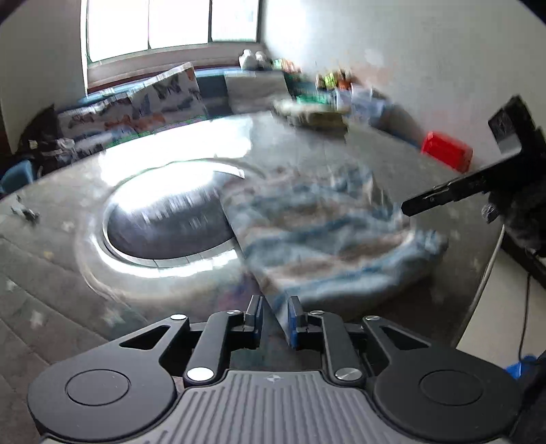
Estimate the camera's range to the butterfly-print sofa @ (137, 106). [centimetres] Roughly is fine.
about 142 centimeters
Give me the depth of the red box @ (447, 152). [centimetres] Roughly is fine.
about 119 centimeters
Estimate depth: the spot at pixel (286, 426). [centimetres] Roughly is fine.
about 4 centimeters
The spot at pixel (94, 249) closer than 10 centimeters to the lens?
no
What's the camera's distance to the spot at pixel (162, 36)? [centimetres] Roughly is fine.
about 180 centimeters
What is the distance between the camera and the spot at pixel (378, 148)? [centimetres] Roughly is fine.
about 55 centimeters
